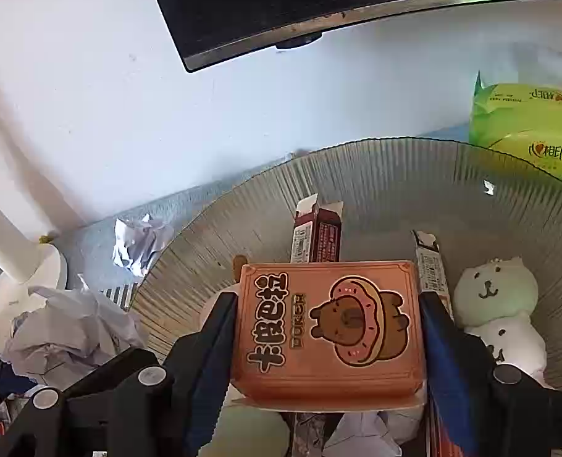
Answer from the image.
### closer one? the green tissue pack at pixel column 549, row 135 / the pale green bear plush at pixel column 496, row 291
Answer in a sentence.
The closer one is the pale green bear plush.

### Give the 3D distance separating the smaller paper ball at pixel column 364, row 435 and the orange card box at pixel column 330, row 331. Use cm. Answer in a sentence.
My estimate is 7.3 centimeters.

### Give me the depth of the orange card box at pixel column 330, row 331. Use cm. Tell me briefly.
Depth: 10.0 centimeters.

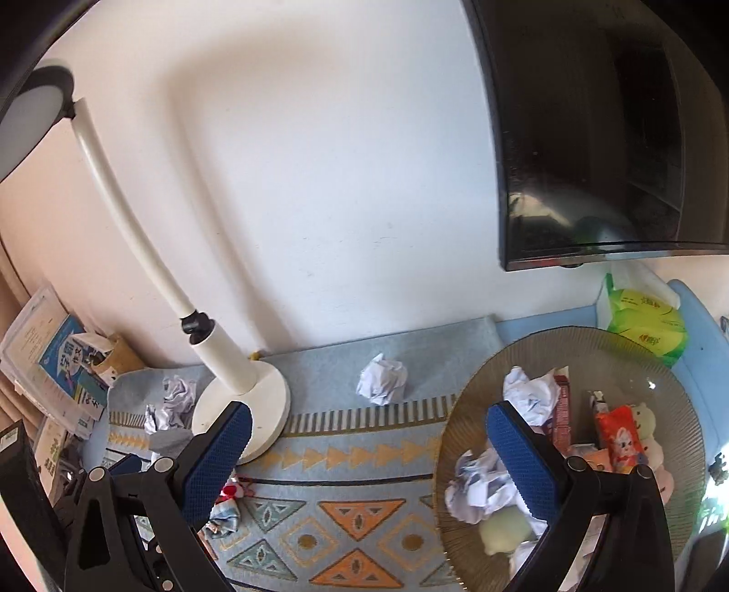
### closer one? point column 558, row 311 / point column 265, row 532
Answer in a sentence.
The closer one is point column 265, row 532.

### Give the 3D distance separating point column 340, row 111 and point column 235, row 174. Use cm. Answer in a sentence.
My estimate is 11.2 centimeters.

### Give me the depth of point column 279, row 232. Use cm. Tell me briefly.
Depth: 26.0 centimeters.

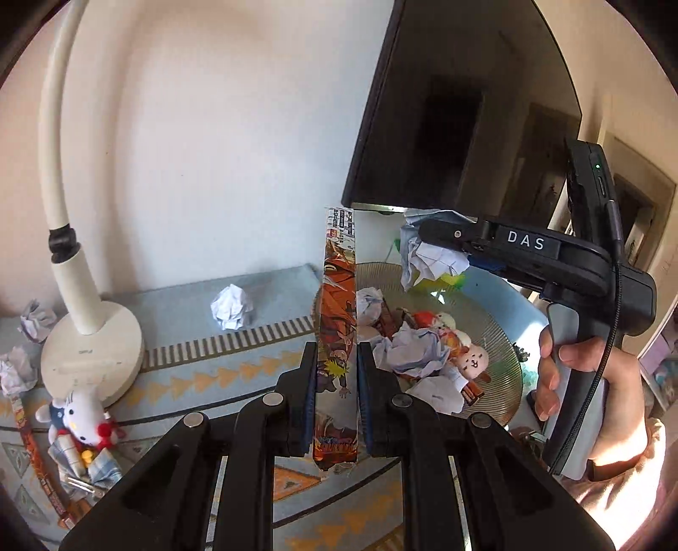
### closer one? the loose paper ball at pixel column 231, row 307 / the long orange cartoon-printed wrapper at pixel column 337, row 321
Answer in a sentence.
The closer one is the long orange cartoon-printed wrapper.

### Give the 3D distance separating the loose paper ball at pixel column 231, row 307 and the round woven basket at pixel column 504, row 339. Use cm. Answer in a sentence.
My estimate is 33.4 centimeters.

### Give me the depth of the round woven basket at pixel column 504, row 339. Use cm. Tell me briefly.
Depth: 28.6 centimeters.

